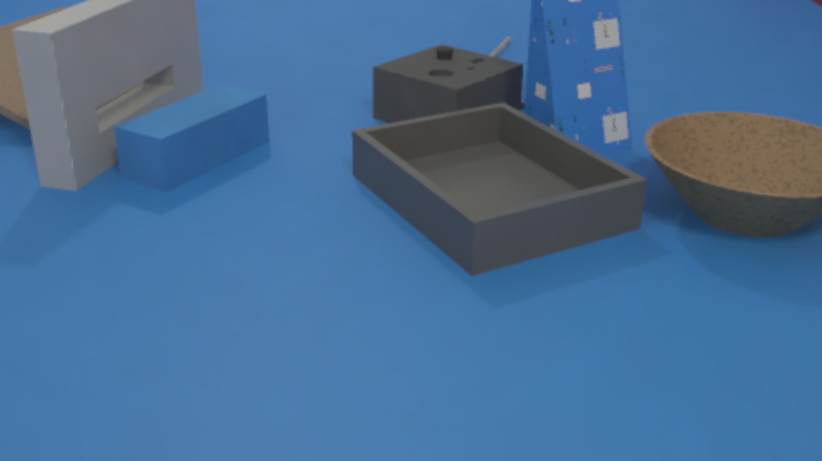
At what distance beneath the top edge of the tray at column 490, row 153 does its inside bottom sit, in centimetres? 2.4 centimeters
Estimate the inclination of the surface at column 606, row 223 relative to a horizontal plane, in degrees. 90 degrees
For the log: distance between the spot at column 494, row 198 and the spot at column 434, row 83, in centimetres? 11.7 centimeters
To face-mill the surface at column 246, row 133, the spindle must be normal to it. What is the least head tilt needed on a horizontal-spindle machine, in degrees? 0 degrees
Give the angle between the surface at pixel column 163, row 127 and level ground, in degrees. 1 degree
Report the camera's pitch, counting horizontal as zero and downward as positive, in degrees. 28 degrees
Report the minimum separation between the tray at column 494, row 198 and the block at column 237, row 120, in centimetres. 7.8 centimeters
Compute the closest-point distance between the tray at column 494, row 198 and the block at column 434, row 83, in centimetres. 1.4 centimeters
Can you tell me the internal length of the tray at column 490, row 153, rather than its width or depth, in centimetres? 12.6 centimeters
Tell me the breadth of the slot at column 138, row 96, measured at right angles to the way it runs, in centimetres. 1.6 centimeters
